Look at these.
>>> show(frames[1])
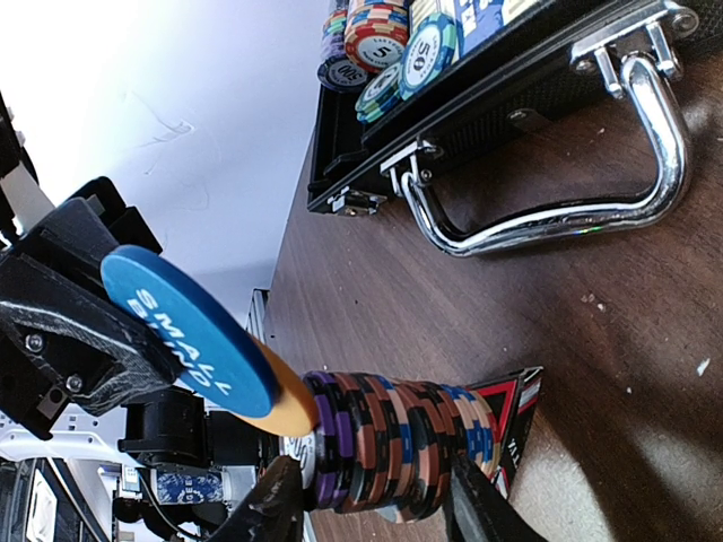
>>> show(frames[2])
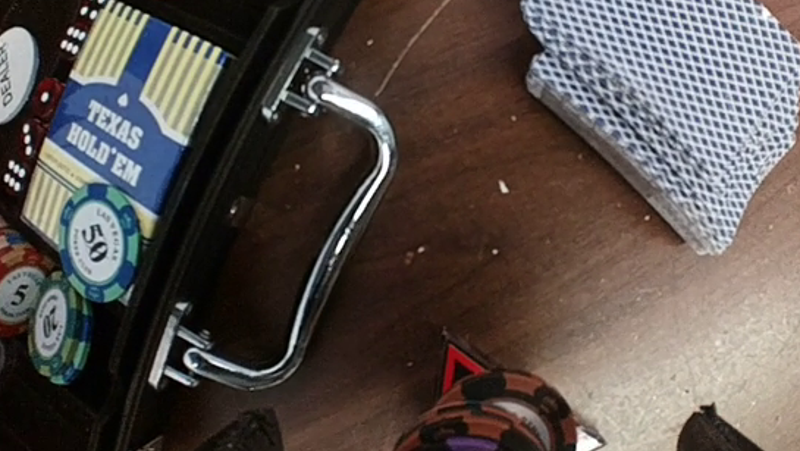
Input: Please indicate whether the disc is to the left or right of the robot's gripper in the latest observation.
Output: left
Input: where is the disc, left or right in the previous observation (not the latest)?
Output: left
